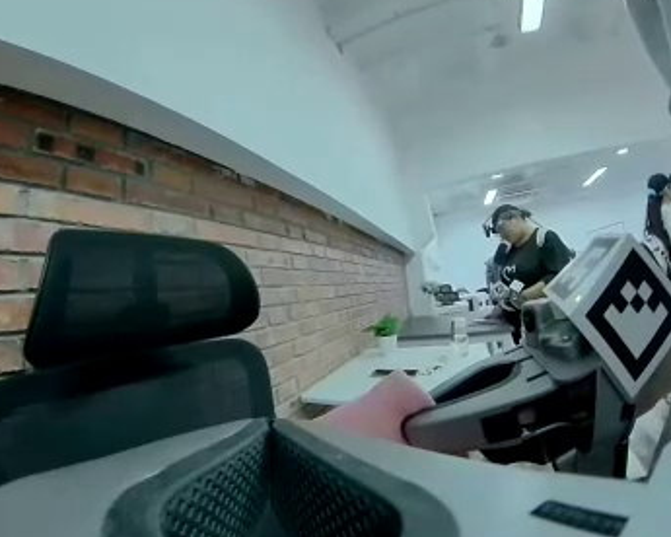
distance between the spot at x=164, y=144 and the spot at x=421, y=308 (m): 3.1
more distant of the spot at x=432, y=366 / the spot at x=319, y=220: spot at x=319, y=220
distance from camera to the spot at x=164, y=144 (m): 0.6
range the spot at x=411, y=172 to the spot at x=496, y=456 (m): 3.6
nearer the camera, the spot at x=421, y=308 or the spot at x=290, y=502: spot at x=290, y=502
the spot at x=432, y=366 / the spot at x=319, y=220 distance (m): 0.8
